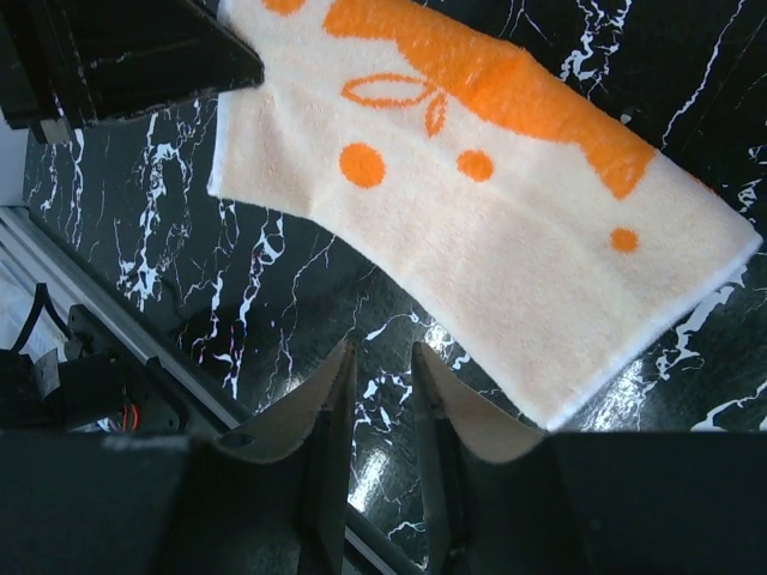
Operator: Range to the towel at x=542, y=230? I need it in centimeters. Just the number.
Robot: 21.8
Operator: side-to-side offset of the towel from fingertips
I need it in centimeters. Just the number. Use signs: + is right.
Robot: 7.4
